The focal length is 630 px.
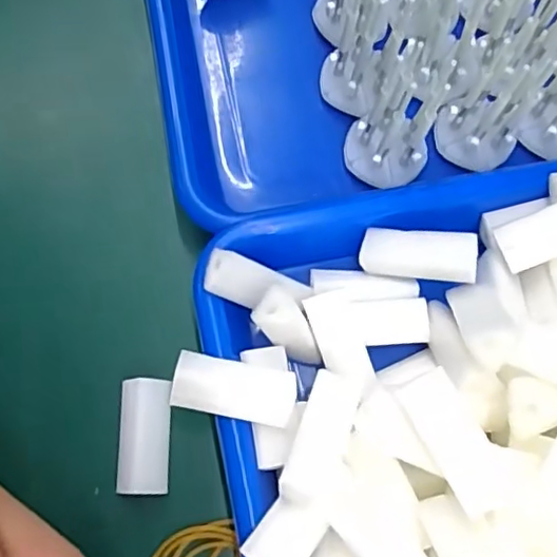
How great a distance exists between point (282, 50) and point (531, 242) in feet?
0.534

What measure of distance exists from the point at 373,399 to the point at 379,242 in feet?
0.232

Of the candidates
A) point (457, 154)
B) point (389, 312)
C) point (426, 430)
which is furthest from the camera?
point (457, 154)

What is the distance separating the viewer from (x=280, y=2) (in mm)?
339

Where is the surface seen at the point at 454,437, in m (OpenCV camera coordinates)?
(0.058, 0.052, 0.215)

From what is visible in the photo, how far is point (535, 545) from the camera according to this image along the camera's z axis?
0.667 feet

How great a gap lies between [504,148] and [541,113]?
0.086 feet

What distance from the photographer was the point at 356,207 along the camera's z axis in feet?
0.880

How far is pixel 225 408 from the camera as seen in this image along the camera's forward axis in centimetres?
23.5

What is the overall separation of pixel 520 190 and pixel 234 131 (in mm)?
138

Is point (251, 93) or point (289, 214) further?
point (251, 93)

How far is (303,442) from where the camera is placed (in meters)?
0.235

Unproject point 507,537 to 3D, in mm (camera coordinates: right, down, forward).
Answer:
(72, 81, 208)

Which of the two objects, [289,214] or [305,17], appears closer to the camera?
[289,214]

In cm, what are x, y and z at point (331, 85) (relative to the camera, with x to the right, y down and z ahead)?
(2.7, -9.7, 31.0)

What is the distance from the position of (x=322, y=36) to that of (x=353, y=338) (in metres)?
0.165

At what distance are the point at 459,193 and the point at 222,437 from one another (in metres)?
0.145

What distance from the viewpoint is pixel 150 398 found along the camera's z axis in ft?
0.856

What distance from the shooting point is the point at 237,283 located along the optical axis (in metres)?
0.247

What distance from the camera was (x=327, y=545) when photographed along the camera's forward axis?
0.752 ft

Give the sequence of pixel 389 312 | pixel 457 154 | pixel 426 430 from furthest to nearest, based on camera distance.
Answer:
pixel 457 154, pixel 389 312, pixel 426 430

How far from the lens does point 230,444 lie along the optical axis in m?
0.239
